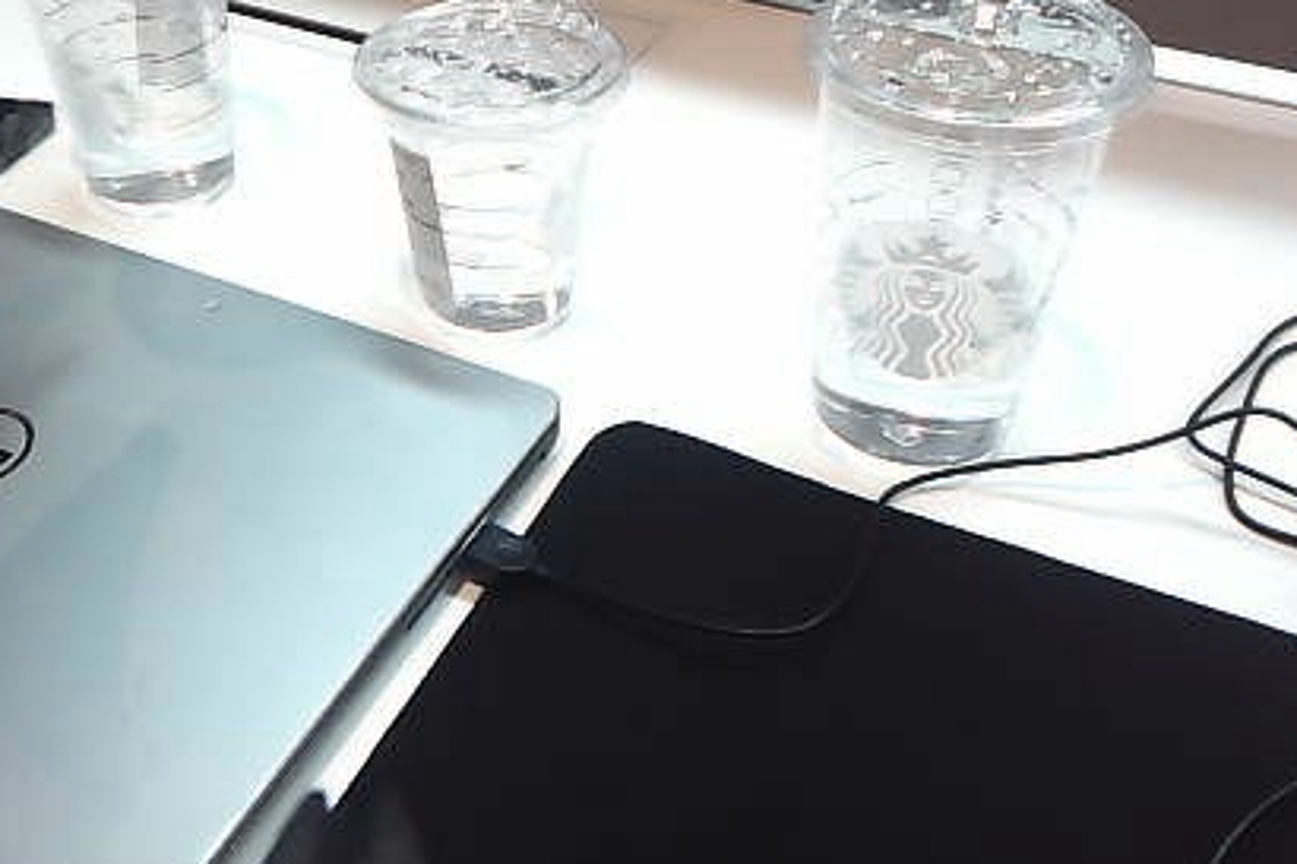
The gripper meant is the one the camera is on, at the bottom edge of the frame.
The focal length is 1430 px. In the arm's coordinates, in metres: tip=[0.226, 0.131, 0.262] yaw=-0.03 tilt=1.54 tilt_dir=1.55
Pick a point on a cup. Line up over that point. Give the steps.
Cup: at (491, 87)
Spot straight below the gripper: below the image
Error right in the image ≈ -0.002 m
Error up in the image ≈ 0.384 m
Image right, in the arm's axes = (cos(yaw), sin(yaw)) = (cos(-0.03), sin(-0.03)) = (1.000, -0.030)
Image up, in the arm's axes = (-sin(yaw), cos(yaw)) = (0.030, 1.000)
Move = error right × image right + error up × image up = -0.002 × (1.000, -0.030) + 0.384 × (0.030, 1.000) = (0.010, 0.384) m
Target = tip + move = (0.226, 0.131) + (0.010, 0.384) = (0.236, 0.515) m
Length of the move = √(0.010² + 0.384²) = 0.384 m
Lined up before the move (within 0.02 m)? 0.384 ≥ 0.02, so no
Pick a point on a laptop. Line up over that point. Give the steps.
Laptop: at (7, 536)
Spot straight below the gripper: below the image
Error right in the image ≈ -0.147 m
Error up in the image ≈ 0.264 m
Image right, in the arm's axes = (cos(yaw), sin(yaw)) = (cos(-0.03), sin(-0.03)) = (1.000, -0.030)
Image up, in the arm's axes = (-sin(yaw), cos(yaw)) = (0.030, 1.000)
Move = error right × image right + error up × image up = -0.147 × (1.000, -0.030) + 0.264 × (0.030, 1.000) = (-0.139, 0.268) m
Target = tip + move = (0.226, 0.131) + (-0.139, 0.268) = (0.087, 0.399) m
Length of the move = √((-0.139)² + 0.268²) = 0.302 m
Lined up before the move (within 0.02 m)? 0.302 ≥ 0.02, so no
